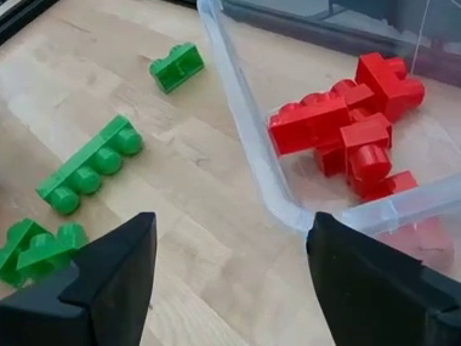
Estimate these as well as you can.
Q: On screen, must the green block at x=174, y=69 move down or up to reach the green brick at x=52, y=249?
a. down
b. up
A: a
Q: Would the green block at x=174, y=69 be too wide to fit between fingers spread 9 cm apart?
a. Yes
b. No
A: b
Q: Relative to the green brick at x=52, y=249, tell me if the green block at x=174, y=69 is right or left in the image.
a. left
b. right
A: b
